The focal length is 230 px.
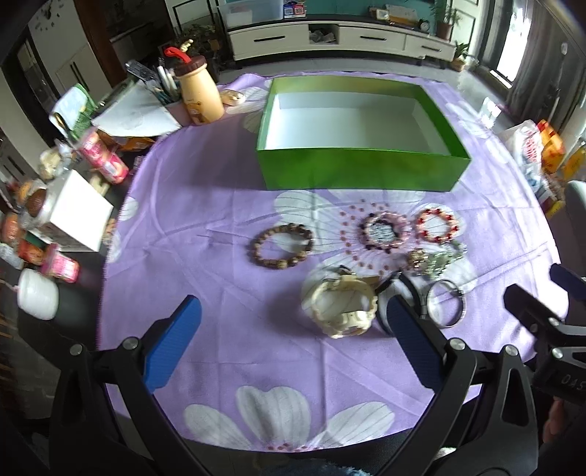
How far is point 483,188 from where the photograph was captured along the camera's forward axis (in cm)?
27.6

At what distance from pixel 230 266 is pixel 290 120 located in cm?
27.2

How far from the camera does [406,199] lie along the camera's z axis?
0.28 metres

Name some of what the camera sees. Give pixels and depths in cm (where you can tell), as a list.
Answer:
- pink bead bracelet (384, 233)
- silver bangle (446, 302)
- red bead bracelet (437, 225)
- beige bottle (198, 93): 33.3 cm
- brown bead bracelet (281, 245)
- white cup (39, 298)

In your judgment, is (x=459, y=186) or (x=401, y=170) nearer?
(x=401, y=170)

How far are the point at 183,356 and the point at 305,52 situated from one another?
2.00 metres

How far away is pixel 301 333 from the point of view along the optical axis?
0.701ft

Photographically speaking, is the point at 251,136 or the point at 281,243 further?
the point at 251,136

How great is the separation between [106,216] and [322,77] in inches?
18.21

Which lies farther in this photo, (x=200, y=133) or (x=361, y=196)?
(x=200, y=133)

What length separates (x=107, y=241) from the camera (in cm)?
28.8

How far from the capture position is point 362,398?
0.568 ft

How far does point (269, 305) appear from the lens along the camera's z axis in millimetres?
230

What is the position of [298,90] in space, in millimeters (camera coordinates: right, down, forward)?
(9, -253, 347)

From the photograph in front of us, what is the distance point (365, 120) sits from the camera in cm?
35.5

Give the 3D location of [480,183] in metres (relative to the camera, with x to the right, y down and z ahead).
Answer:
(0.322, -0.083, 0.280)

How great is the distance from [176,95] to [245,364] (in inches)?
19.00

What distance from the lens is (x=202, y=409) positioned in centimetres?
17.6
